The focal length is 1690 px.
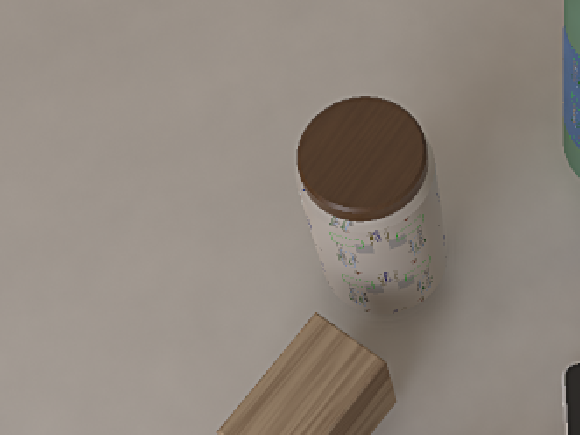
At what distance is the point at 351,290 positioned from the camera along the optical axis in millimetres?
1016

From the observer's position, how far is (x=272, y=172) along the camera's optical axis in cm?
109.8

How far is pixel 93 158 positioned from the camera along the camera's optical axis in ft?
3.678

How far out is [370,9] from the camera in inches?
44.91

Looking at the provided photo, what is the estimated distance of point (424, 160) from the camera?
0.923 meters

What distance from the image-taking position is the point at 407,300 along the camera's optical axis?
1.027 m

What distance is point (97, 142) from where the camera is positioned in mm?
1126

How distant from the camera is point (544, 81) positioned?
3.605 ft

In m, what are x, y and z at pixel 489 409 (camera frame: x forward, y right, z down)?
(1.010, 0.119, 0.115)

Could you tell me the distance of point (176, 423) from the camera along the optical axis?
1035 mm
